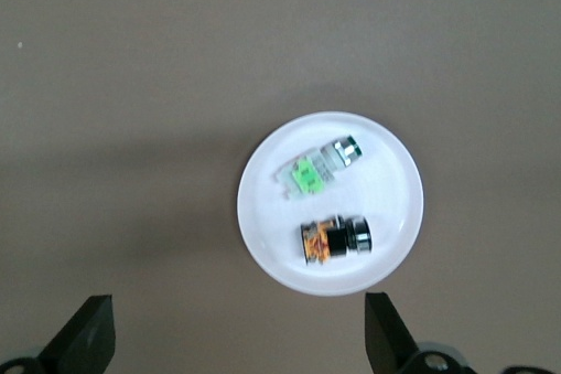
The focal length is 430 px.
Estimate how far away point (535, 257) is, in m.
0.447
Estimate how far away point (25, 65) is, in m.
0.423
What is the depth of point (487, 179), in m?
0.438
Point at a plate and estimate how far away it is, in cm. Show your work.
Location: (380, 189)
Edge pixels: (237, 203), (422, 203)
Span in pixels = 422 - 237 = 185 px
True span ≈ 18.6 cm
Depth = focal length * true span / span in pixels = 430 * 18.6 / 185 = 43.2 cm
